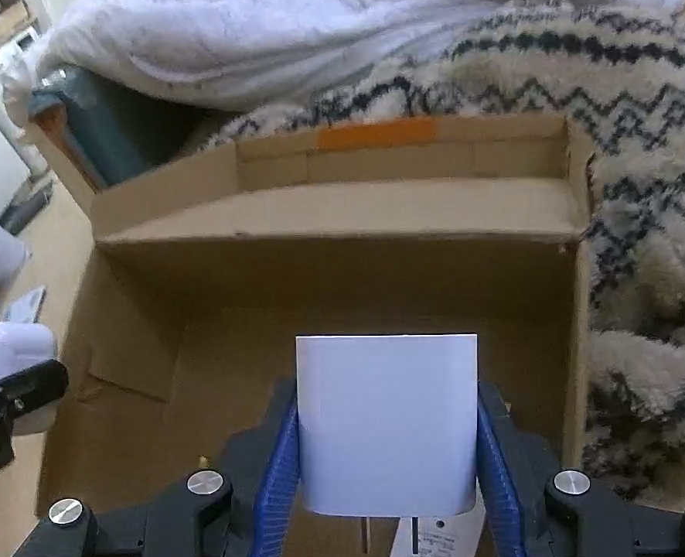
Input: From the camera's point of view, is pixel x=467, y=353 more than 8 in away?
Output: No
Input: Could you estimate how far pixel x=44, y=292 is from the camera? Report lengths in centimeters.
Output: Depth: 147.0 cm.
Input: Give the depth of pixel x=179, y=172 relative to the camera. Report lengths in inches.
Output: The depth is 14.2 in.
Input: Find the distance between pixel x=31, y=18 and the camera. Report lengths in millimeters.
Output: The camera is 2240 mm from pixel x=31, y=18.
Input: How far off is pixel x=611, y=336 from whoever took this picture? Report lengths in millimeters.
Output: Close to 217 mm.
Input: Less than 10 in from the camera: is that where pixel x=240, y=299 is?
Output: No
